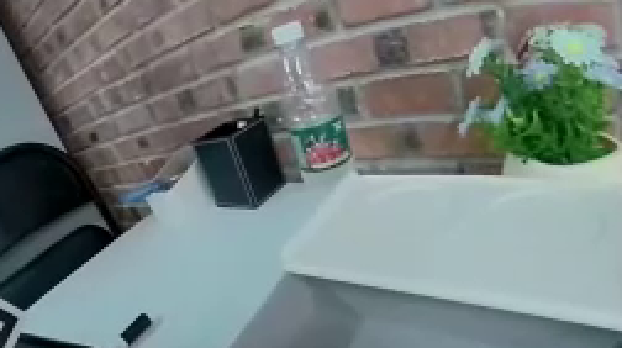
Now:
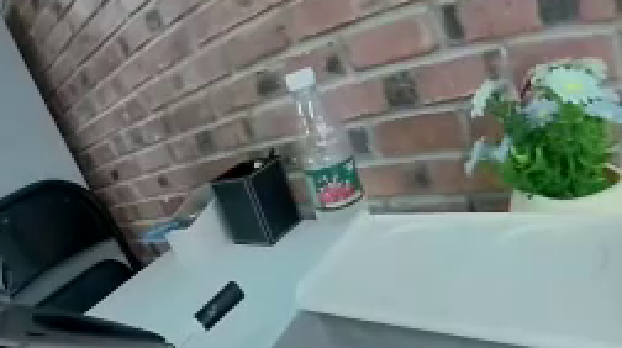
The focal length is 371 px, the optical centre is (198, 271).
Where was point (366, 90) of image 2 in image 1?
[356, 47]
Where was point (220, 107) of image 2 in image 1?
[203, 64]
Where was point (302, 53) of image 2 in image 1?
[289, 7]
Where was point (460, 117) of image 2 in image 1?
[453, 78]
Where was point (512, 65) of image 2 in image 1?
[508, 26]
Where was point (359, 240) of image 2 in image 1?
[347, 202]
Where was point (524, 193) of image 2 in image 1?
[518, 158]
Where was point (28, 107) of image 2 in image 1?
[2, 68]
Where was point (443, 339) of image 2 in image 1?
[434, 304]
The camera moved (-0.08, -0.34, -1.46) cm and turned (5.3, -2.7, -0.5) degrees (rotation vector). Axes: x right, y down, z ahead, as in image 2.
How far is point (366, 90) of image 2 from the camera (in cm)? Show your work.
In image 1: (356, 47)
Lens distortion: too large to triangulate
Depth ≈ 42.4 cm
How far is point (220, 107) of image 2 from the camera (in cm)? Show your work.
In image 1: (203, 64)
Lens distortion: too large to triangulate
Depth ≈ 60.1 cm
